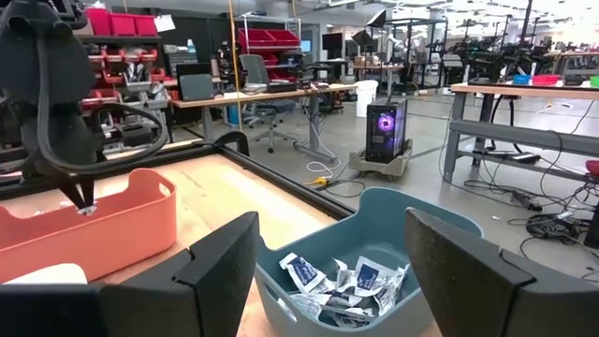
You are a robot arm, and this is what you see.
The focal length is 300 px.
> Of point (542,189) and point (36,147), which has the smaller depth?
In this photo, of point (542,189) and point (36,147), the one closer to the camera is point (36,147).
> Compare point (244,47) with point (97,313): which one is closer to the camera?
Depth-wise, of point (244,47) and point (97,313), the nearer is point (97,313).
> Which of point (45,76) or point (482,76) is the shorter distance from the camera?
Of point (45,76) and point (482,76), the lower depth value goes to point (45,76).
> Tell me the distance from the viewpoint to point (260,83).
Point (260,83) is at a depth of 3.50 m.
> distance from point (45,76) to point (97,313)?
Going straight from point (45,76) to point (97,313) covers 0.28 m.
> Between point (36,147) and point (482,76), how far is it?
The segment joining point (482,76) and point (36,147) has a length of 3.07 m.
